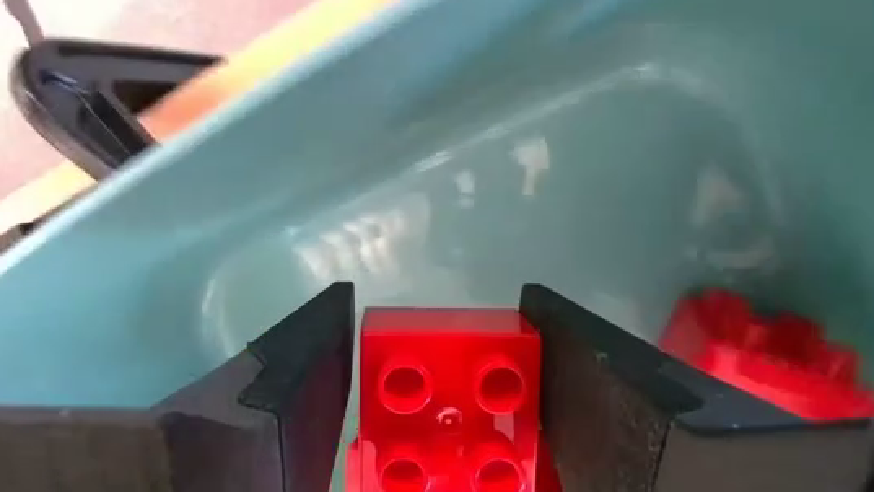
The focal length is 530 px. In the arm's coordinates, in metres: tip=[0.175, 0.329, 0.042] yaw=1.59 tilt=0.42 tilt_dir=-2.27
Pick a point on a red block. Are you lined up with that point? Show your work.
Red block: at (448, 404)
Going straight down, the gripper lands at: (437, 312)
Gap right in the image ≈ 0.007 m
Gap up in the image ≈ -0.010 m
Image right, in the arm's axes = (cos(yaw), sin(yaw)) = (cos(1.59), sin(1.59)) = (-0.019, 1.000)
Image up, in the arm's axes = (-sin(yaw), cos(yaw)) = (-1.000, -0.019)
Move = gap right * image right + gap up * image up = 0.007 * (-0.019, 1.000) + (-0.010) * (-1.000, -0.019) = (0.010, 0.007) m
Goal = tip + move = (0.175, 0.329) + (0.010, 0.007) = (0.185, 0.336) m
Length of the move = sqrt(0.010^2 + 0.007^2) = 0.012 m
Lined up (within 0.02 m)? 0.012 < 0.02, so yes
